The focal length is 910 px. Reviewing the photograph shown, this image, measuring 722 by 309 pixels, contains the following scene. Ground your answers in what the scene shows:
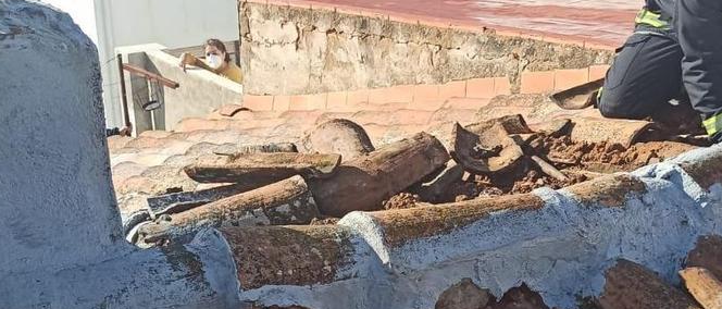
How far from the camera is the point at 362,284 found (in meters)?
2.12

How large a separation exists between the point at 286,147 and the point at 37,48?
2121 millimetres

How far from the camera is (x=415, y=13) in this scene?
26.8 feet

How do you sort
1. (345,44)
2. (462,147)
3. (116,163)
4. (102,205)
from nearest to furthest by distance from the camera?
(102,205) → (462,147) → (116,163) → (345,44)

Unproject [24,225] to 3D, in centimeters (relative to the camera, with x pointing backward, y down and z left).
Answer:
(-185, 14, 68)

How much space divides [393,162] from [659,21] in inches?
83.1

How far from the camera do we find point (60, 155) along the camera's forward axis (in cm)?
184

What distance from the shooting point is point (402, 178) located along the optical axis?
3183mm

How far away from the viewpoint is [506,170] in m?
3.44

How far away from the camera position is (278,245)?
6.78ft

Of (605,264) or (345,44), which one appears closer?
(605,264)

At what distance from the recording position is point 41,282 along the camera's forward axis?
6.12 ft

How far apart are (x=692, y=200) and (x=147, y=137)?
166 inches

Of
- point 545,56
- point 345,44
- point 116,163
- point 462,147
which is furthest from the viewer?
point 345,44

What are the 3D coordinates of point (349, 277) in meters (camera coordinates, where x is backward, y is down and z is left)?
(-2.09, 0.28, 0.03)

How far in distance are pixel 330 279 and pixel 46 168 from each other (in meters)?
0.66

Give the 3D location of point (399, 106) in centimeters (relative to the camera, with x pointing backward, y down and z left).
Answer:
(-606, -32, -26)

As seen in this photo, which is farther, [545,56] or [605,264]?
[545,56]

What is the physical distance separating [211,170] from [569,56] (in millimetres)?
3743

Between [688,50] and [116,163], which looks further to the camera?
[116,163]

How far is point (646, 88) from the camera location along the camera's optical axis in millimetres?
4456

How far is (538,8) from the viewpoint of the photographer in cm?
820

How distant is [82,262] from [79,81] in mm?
397
